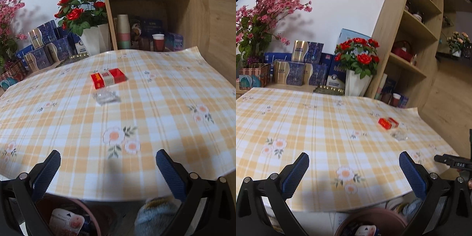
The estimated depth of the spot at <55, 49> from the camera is 660 mm.
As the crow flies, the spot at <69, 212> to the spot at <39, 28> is 1022 mm.
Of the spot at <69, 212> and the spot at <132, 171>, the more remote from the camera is the spot at <69, 212>.
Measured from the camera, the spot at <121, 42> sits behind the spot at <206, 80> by 206 mm.
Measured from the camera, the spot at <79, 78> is 392 mm away.
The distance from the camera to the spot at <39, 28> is 500 mm.
